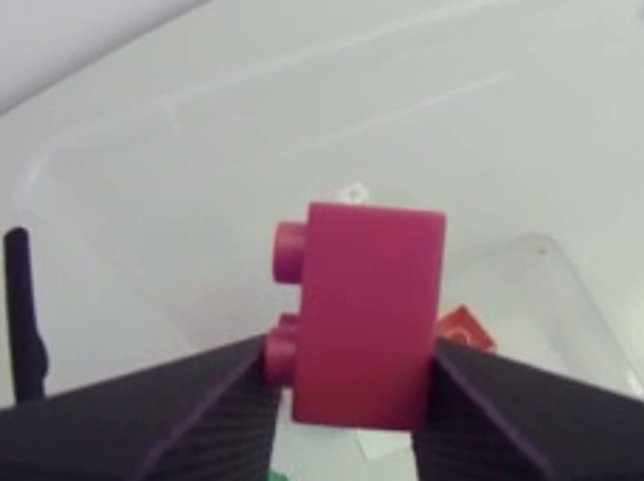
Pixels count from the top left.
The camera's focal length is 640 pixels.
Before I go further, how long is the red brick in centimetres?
3.6

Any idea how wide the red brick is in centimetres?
2.2

